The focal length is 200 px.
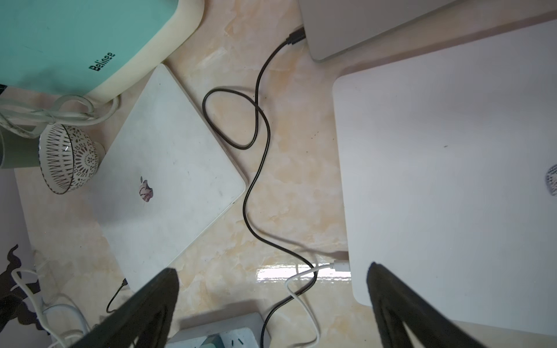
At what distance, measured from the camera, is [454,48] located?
0.517ft

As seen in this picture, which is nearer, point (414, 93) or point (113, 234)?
point (414, 93)

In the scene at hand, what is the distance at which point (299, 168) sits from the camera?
0.224m

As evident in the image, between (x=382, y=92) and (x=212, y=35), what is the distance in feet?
0.716

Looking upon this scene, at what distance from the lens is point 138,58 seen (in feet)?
0.854

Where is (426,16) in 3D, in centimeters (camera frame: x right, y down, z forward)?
(13.6, -12.5, 17.1)

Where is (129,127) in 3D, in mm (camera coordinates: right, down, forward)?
(-230, -62, 312)

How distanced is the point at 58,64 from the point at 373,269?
376 millimetres

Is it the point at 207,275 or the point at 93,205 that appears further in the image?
the point at 93,205

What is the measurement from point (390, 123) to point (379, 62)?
0.057 metres

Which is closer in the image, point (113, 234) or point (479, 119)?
point (479, 119)

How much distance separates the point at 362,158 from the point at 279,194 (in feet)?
0.325

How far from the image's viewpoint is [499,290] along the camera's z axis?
15.8 cm

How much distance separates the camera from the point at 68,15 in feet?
0.628

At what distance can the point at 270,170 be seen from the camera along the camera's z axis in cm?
23.8

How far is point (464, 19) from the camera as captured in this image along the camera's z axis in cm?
16.1

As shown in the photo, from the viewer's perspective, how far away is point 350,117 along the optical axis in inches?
7.57

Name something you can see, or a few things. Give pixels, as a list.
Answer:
- thin white charger cable (340,266)
- black cable (256,90)
